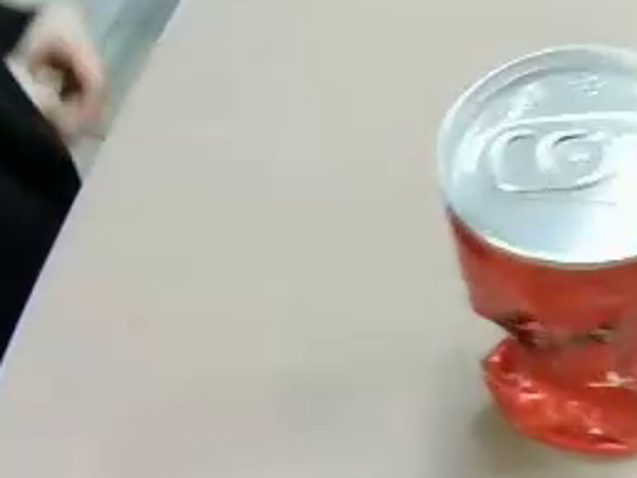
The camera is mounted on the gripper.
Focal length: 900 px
the point at 53,456 depth from viewpoint ... 277 mm
distance the point at 370,48 to the point at 291,226 ... 100 mm
the point at 184,65 depth value ... 391 mm
est. distance the point at 53,456 to the point at 301,278 ... 102 mm
the point at 301,278 distance to camera ... 305 mm
measured depth of the point at 385,149 ... 337 mm
